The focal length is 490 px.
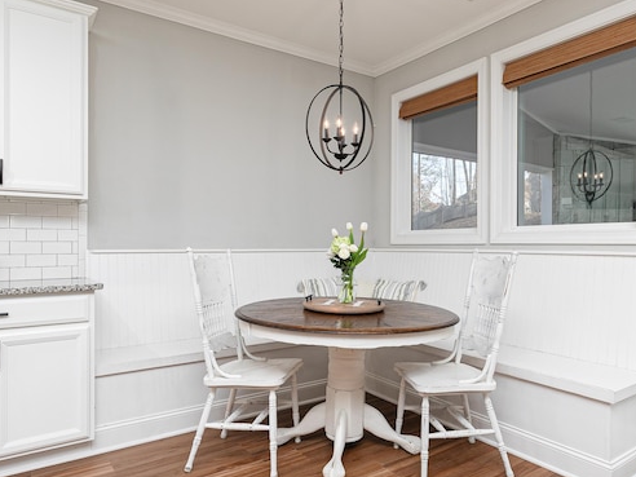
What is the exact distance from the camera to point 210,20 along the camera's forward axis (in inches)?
141

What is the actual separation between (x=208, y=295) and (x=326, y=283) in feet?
3.01

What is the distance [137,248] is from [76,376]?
99 centimetres

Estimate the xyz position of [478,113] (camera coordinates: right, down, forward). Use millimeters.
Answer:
(1164, -906, 3452)

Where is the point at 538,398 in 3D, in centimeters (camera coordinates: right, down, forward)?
(116, 84, 248)

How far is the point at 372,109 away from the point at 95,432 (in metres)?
3.36

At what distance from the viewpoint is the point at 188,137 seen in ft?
11.7

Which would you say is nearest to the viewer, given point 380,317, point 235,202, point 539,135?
point 380,317

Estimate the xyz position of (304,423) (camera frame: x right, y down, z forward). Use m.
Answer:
(-0.07, 1.03, 2.73)

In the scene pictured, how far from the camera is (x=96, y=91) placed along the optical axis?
128 inches

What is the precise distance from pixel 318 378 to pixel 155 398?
1.14 metres

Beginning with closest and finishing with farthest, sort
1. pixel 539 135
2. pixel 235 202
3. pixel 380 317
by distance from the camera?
1. pixel 380 317
2. pixel 539 135
3. pixel 235 202

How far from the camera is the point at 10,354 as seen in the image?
8.11 feet

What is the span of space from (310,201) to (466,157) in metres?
1.31

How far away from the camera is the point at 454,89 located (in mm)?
3677

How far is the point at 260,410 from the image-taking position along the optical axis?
322 cm

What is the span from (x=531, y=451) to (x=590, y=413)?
1.41 feet

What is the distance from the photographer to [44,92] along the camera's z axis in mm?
2751

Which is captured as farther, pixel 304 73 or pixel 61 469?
pixel 304 73

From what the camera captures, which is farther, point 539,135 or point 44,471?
point 539,135

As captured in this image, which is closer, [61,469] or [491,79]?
[61,469]

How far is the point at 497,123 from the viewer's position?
10.8 ft

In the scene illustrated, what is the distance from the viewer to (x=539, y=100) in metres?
3.19
